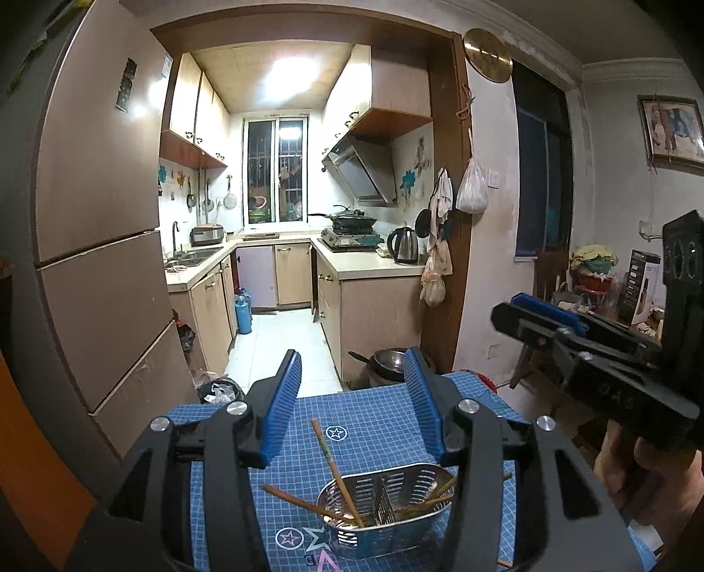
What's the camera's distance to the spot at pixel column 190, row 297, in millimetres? 1245 millimetres, roughly.
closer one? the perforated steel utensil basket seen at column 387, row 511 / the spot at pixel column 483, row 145 That would be the perforated steel utensil basket seen at column 387, row 511.
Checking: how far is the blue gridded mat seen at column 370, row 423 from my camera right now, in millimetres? Around 503 millimetres.
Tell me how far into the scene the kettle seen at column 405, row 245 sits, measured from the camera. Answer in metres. Looks like 1.573 metres.
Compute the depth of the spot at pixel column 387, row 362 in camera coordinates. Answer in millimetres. 1509 millimetres.
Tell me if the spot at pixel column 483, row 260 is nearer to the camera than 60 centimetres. No.
